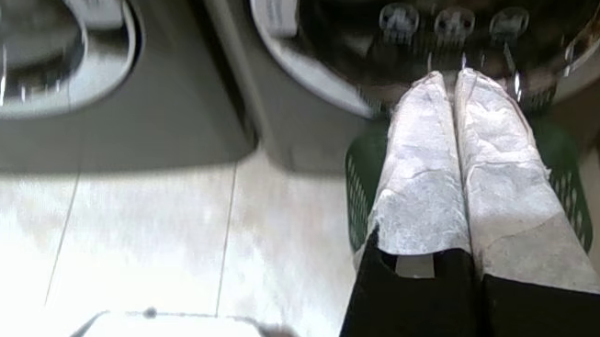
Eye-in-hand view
Input: how far away is the spot at [198, 121] from the camera in this shot
Output: 1.136 meters.
Input: Of the spot at [243, 66] and the spot at [8, 124], which lies nearer to the camera?
Output: The spot at [243, 66].
Input: What's the z-distance of the spot at [319, 313] from the camera?
Output: 1.177 meters.
Input: In this picture, how far from the camera is the spot at [184, 199]?
Output: 1.305 meters.
Input: How far apart, point to point, are the spot at [8, 124] and the spot at [183, 18]?
Output: 0.441 meters.
Input: Looking at this photo, what's the depth of the spot at [183, 18]?
Output: 0.882 meters.
Input: Is the separation between the spot at [450, 50] and the camera under 1.7 meters? Answer yes or no.
Output: Yes.
